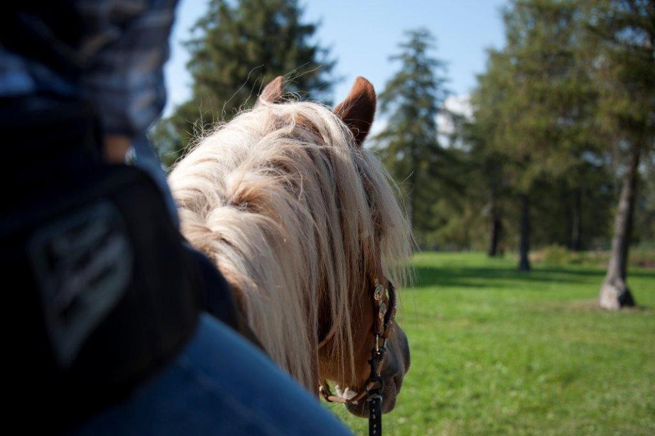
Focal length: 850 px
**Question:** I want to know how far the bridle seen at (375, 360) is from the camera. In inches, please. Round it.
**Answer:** Somewhere near 70 inches.

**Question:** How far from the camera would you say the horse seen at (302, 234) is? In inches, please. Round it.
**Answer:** I'd say 61 inches.

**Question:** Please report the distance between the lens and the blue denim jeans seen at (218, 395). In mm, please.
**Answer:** About 1096 millimetres.

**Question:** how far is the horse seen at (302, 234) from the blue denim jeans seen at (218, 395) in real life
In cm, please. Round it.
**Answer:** It comes to 50 centimetres.

